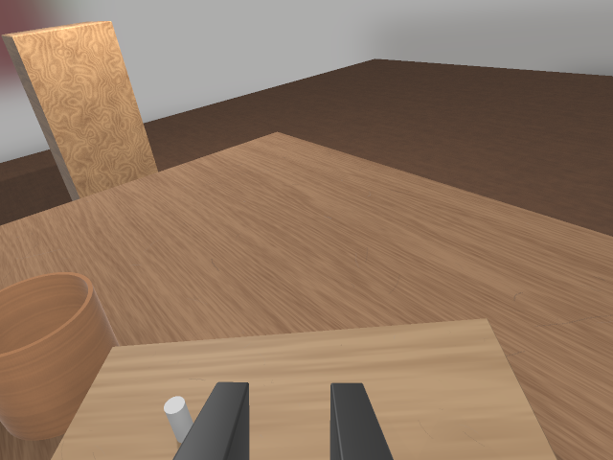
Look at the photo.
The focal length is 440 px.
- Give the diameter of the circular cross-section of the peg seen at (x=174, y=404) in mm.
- 8 mm
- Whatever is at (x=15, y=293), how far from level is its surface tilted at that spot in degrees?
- 90 degrees
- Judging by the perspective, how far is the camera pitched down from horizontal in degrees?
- 30 degrees
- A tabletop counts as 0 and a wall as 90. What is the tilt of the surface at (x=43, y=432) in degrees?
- 89 degrees
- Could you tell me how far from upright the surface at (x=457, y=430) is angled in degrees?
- 90 degrees
